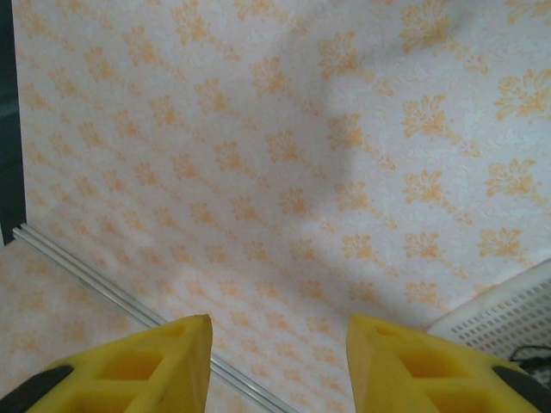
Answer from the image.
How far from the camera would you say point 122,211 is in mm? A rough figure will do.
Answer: 697 mm.
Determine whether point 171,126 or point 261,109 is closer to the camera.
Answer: Point 261,109.
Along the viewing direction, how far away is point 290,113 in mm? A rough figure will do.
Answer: 444 mm.
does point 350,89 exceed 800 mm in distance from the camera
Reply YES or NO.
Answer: NO.
